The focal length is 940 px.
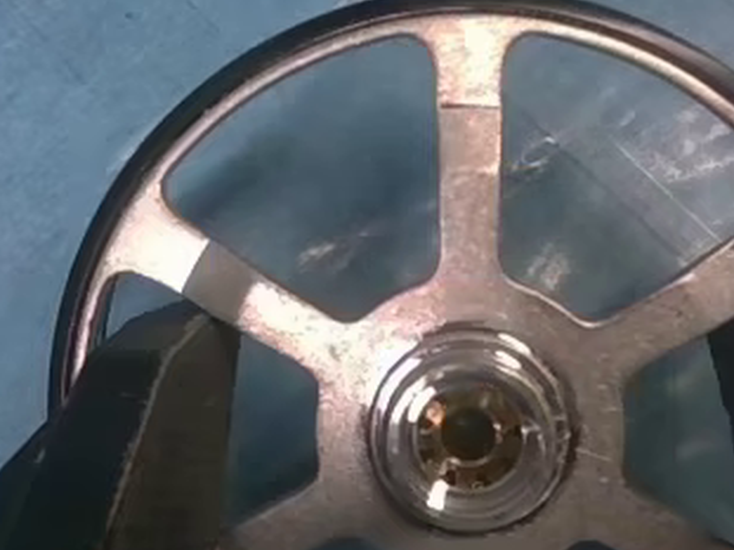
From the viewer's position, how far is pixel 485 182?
0.09 metres

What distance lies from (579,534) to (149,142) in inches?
2.25

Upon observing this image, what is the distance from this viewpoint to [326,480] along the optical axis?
8.9cm

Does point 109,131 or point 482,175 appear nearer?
point 482,175

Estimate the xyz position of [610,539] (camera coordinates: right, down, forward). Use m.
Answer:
(0.023, 0.025, 0.089)

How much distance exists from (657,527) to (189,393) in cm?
4.6

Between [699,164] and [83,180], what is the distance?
82 mm

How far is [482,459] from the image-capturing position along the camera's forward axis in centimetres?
8.9

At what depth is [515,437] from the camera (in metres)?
0.09

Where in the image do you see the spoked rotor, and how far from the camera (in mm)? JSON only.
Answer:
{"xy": [470, 404], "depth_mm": 89}

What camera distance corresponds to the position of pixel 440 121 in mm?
89

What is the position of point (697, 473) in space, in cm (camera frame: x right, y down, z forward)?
(4.0, 2.4, 11.4)

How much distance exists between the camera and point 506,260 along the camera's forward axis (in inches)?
4.76

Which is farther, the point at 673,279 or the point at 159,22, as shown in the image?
the point at 159,22

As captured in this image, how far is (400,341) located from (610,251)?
4.4 centimetres

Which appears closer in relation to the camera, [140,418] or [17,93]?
[140,418]

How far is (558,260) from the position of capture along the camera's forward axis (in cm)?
12.1

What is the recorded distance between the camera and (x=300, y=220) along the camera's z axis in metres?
0.12
